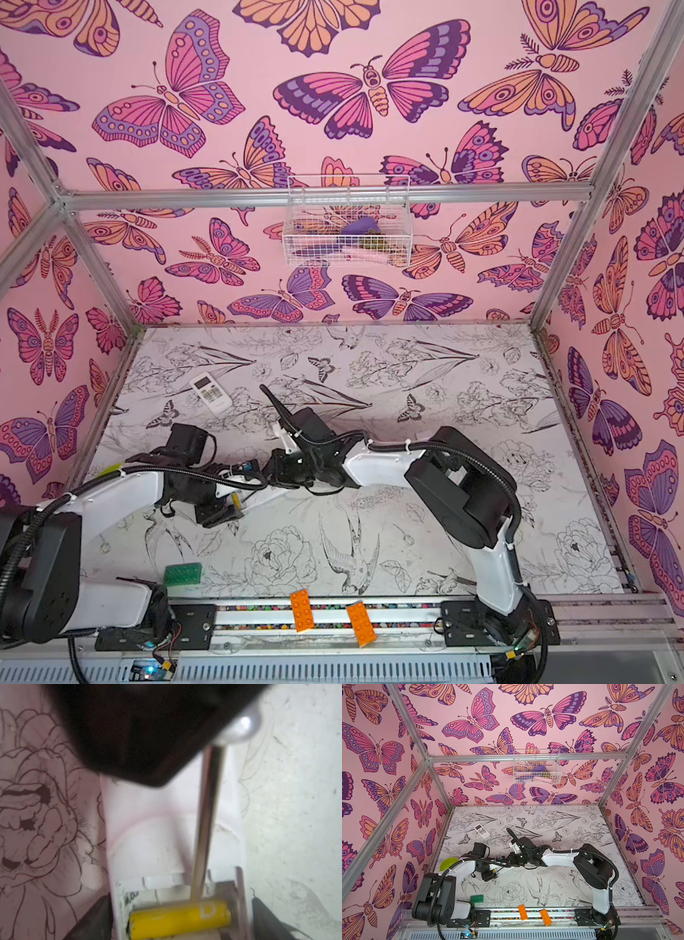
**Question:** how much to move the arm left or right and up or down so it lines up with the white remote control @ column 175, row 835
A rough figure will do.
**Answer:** 0 centimetres to the left and 4 centimetres up

